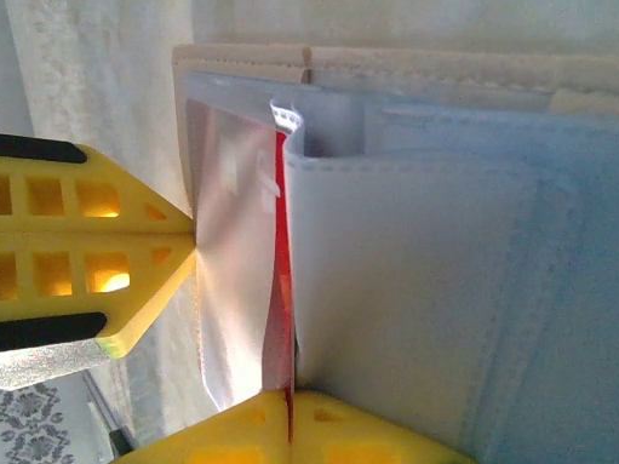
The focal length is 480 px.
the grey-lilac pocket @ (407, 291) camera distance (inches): 3
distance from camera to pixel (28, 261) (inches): 4
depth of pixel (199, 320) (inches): 6
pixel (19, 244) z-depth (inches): 4
